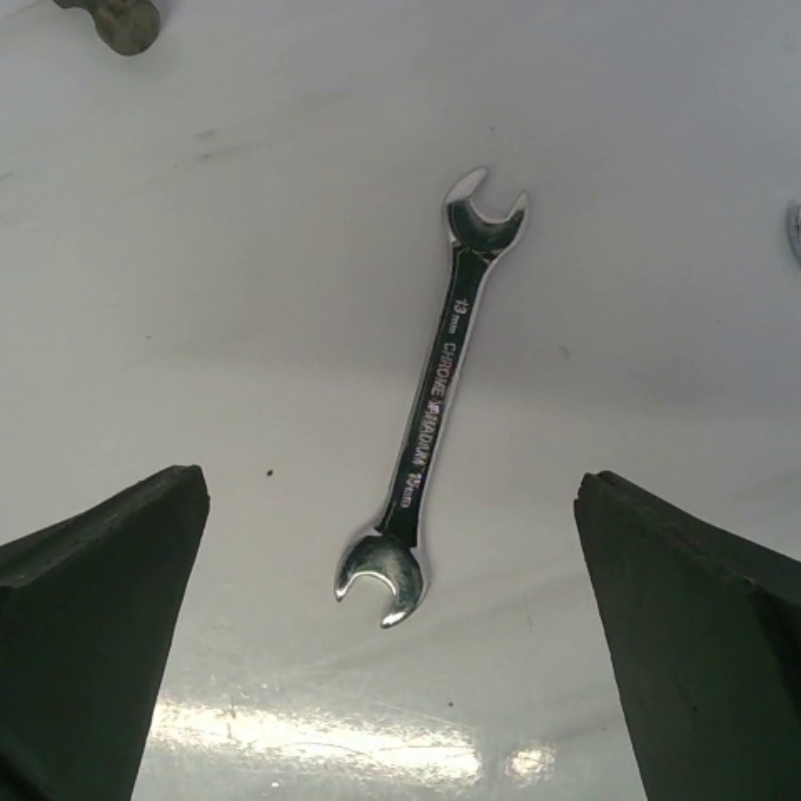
how far is the hand from the small wrench near (382, 554) at the finger tips
Answer in cm. Tell me briefly. -> 8.5 cm away.
